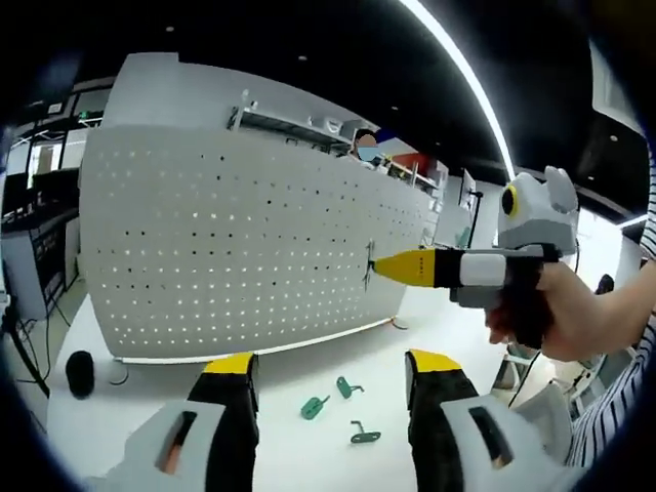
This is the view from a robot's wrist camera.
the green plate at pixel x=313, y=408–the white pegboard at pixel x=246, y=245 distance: 27.0 cm
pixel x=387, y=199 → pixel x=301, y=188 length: 19.9 cm
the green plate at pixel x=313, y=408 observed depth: 27.3 cm
